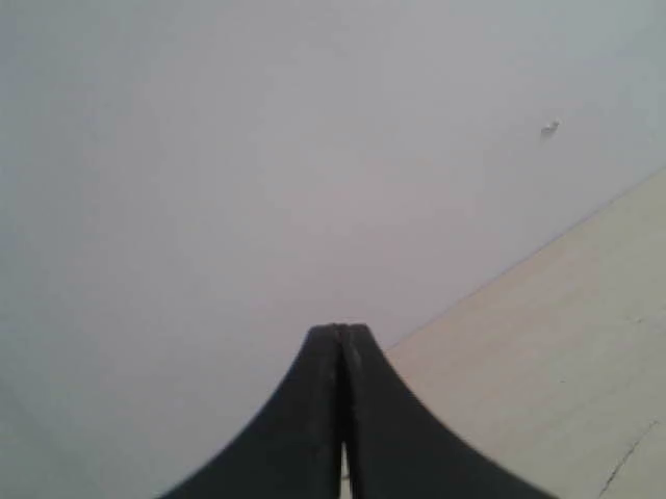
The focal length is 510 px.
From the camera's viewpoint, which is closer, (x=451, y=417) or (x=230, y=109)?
(x=451, y=417)

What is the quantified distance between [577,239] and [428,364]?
0.234m

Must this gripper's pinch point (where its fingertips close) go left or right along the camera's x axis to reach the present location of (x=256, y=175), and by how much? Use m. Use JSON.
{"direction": "left", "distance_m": 0.095}

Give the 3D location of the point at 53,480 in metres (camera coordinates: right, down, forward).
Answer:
(-0.440, 0.405, 0.820)

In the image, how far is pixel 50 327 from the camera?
72.4 cm

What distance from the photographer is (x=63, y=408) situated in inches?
30.33

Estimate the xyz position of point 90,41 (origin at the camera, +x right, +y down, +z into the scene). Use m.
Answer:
(-0.277, -0.213, 0.594)

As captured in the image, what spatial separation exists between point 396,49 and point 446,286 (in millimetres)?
308

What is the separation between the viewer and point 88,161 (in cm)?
64.3

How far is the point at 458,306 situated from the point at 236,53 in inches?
16.77

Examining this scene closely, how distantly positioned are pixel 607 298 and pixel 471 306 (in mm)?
190

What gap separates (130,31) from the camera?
590 millimetres

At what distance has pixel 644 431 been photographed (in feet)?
1.158

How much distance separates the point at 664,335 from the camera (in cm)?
41.1

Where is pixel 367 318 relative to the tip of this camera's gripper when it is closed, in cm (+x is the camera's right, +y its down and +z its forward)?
(4.9, 9.6, 58.5)

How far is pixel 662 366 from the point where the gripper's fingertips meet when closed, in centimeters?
37.2

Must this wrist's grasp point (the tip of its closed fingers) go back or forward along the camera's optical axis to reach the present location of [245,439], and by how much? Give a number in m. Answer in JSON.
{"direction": "back", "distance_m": 0.047}

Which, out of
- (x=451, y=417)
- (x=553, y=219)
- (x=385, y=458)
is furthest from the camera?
(x=553, y=219)

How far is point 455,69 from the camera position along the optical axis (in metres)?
0.595

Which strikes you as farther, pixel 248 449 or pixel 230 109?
pixel 230 109

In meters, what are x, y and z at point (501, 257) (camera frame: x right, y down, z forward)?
(0.220, 0.040, 0.666)

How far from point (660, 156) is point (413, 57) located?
1.041 feet

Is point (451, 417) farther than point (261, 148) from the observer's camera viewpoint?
No

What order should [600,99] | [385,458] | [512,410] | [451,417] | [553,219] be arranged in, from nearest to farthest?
[385,458] → [512,410] → [451,417] → [600,99] → [553,219]

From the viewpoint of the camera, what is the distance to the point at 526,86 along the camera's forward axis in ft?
1.962

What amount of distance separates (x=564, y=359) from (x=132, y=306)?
0.539m

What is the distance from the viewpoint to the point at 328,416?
8.0 centimetres
